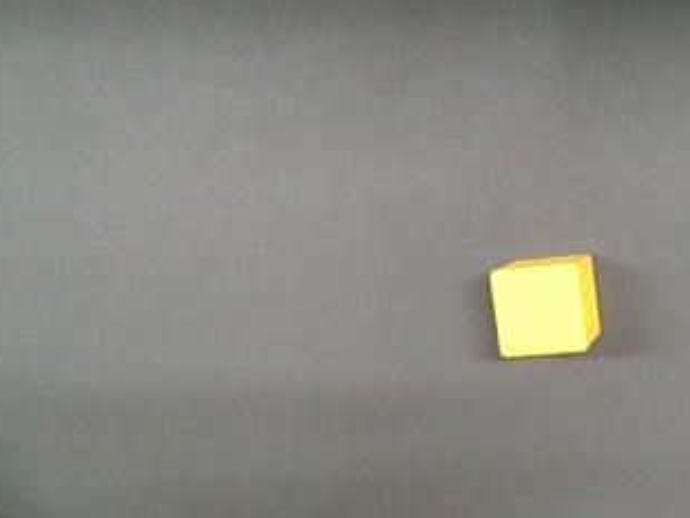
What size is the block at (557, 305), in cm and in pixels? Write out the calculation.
Real size ≈ 5.6 cm
Edge pixels: (496, 312), (595, 301)
Size in pixels = √((595 - 496)² + (312 - 301)²) = 100 px
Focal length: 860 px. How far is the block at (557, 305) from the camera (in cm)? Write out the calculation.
Distance from the camera = focal length × real size / size in pixels = 860 × 5.6 / 100 = 48.2 cm
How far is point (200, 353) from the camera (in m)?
0.568
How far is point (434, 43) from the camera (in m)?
0.511
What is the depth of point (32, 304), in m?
0.584
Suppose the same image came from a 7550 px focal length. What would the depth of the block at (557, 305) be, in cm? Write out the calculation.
Distance from the camera = focal length × real size / size in pixels = 7550 × 5.6 / 100 = 422.8 cm
